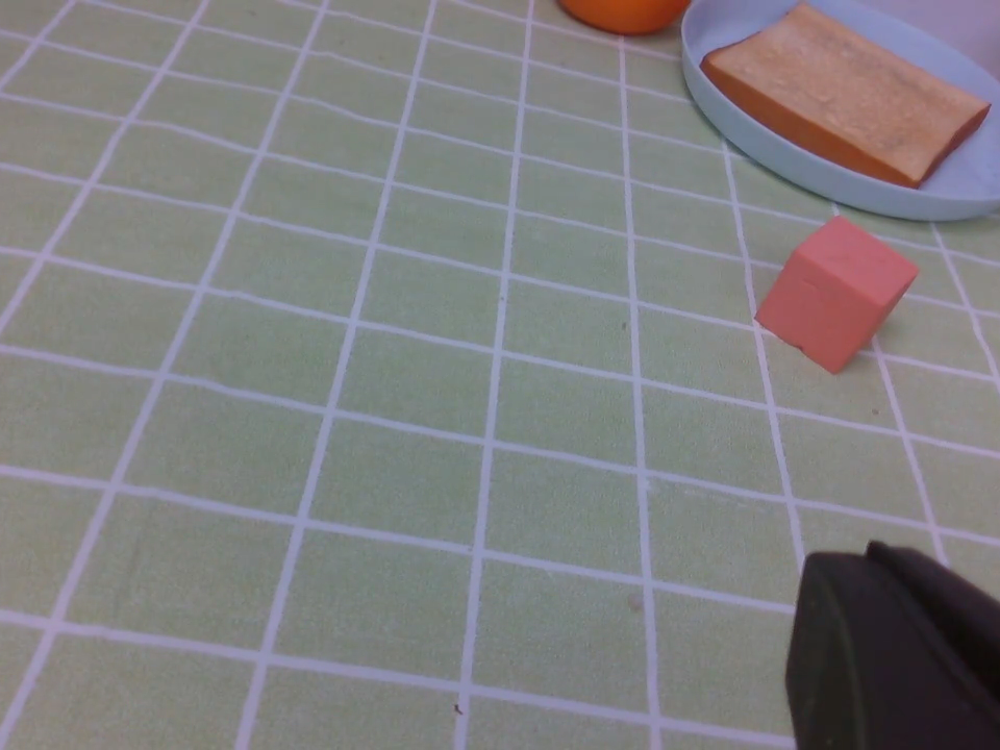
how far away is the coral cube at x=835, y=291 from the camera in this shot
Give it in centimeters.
32.0 centimeters

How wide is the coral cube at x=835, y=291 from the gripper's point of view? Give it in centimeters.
3.8 centimeters

